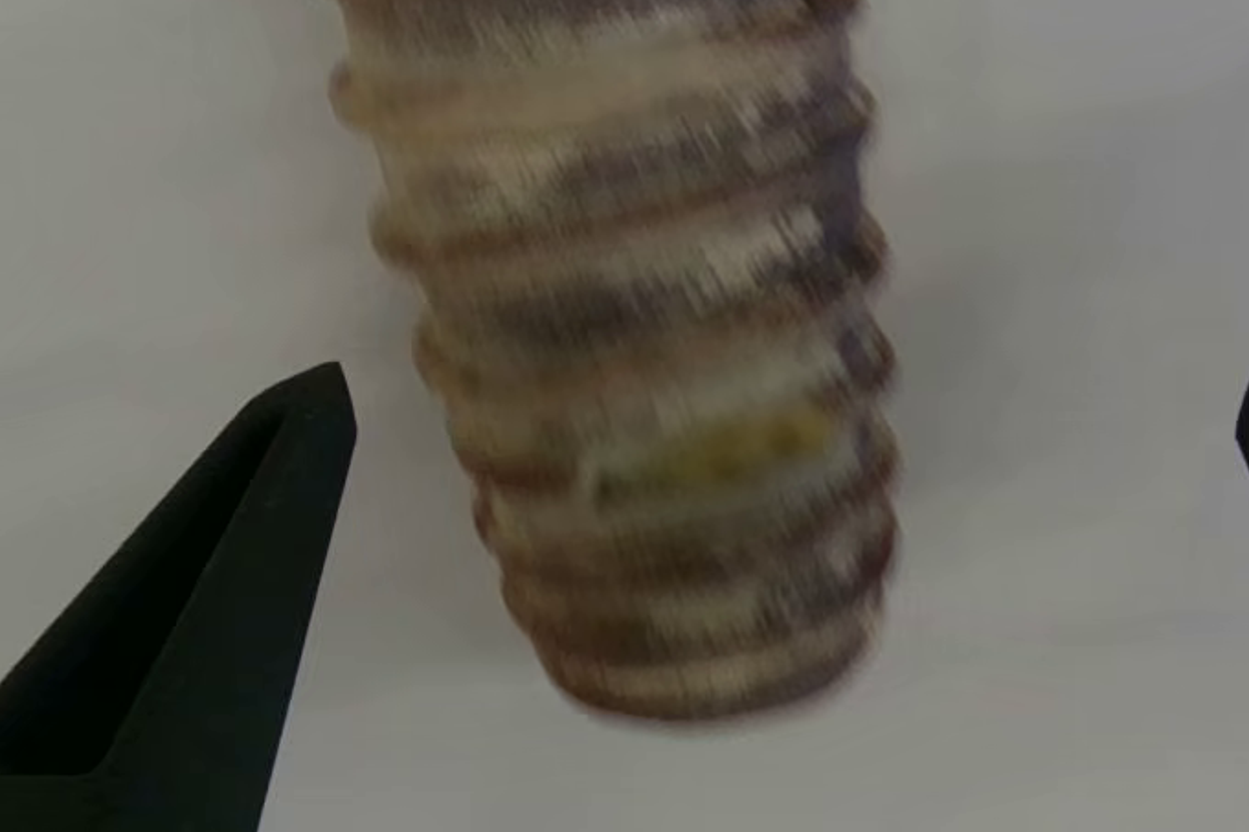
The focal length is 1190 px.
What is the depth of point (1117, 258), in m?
0.20
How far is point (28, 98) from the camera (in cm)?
17.3
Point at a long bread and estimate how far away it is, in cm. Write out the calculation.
Location: (632, 270)
Edges: (400, 270), (865, 191)
Apparent size = √((865 − 400)² + (270 − 191)²) = 472 px
Real size ≈ 6.2 cm
Depth = focal length × real size / apparent size = 1190 × 6.2 / 472 = 15.6 cm
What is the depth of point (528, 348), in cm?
15.1
